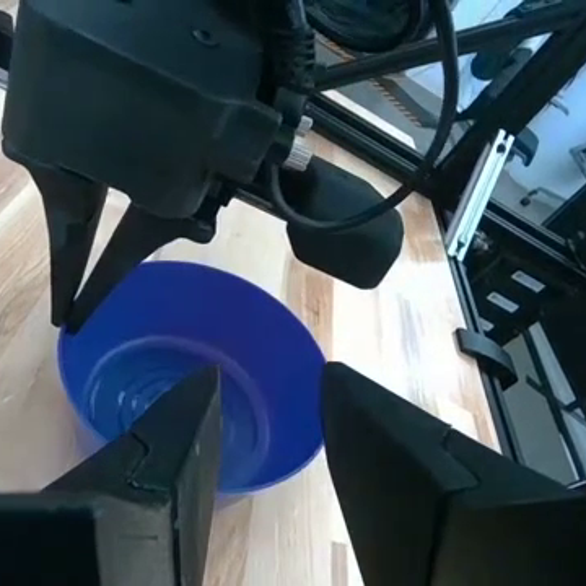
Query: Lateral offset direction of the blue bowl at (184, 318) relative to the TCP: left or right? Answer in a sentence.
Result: The lateral correction needed for the blue bowl at (184, 318) is to the left.
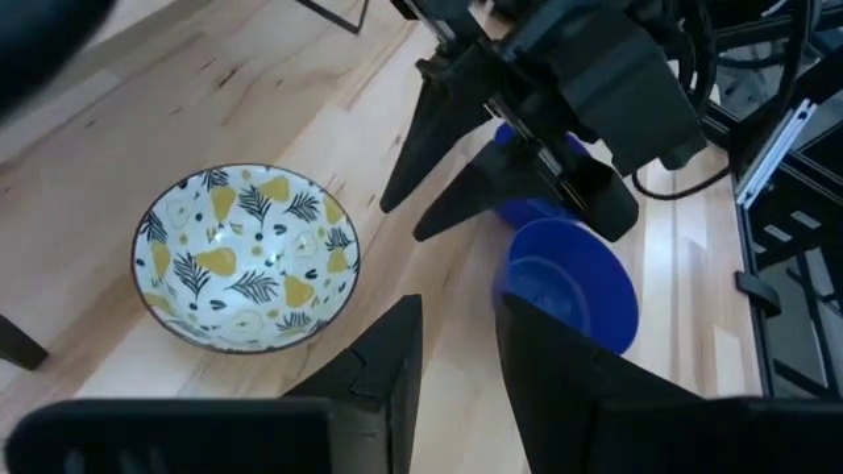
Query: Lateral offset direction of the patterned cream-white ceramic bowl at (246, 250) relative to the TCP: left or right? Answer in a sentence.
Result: The lateral correction needed for the patterned cream-white ceramic bowl at (246, 250) is to the left.
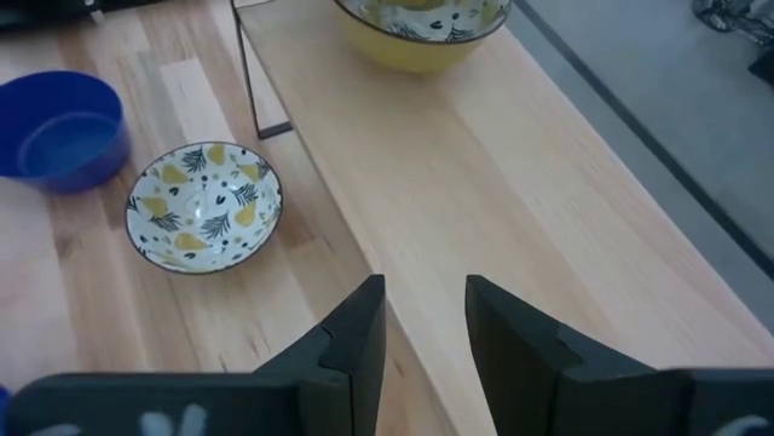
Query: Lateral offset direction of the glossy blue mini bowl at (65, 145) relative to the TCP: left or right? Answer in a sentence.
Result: The lateral correction needed for the glossy blue mini bowl at (65, 145) is to the left.
